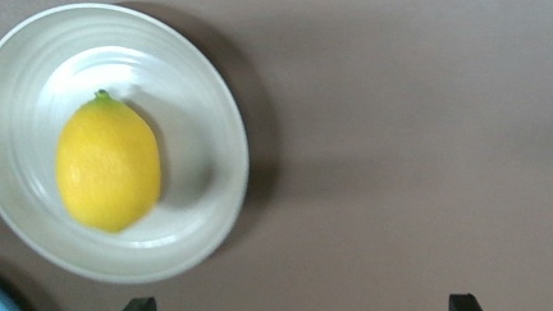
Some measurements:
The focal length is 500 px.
Prompt: I'd like to know the width of the lemon.
Response: 0.069 metres.

Prompt: Compute the depth of the lemon in camera coordinates.
Response: 0.307 metres.

Prompt: Along the viewing direction, how far away is the plate?
Response: 0.349 metres.

